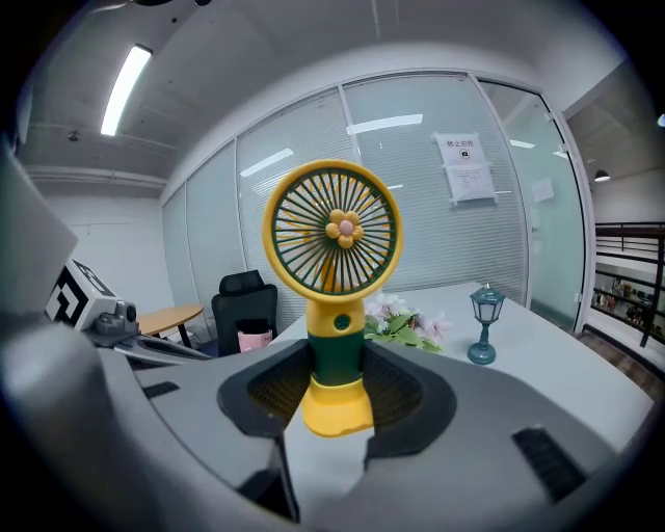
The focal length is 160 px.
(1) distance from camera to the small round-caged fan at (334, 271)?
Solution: Approx. 9 cm.
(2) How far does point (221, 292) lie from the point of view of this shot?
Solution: Approx. 103 cm.
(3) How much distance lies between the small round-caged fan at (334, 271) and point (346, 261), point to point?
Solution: Approx. 1 cm.
